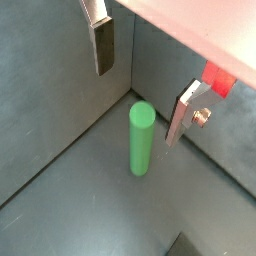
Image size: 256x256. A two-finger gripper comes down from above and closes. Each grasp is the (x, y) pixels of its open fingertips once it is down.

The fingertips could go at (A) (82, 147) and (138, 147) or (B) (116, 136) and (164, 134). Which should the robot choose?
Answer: B

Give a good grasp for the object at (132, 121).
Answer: [[121, 131], [160, 136]]

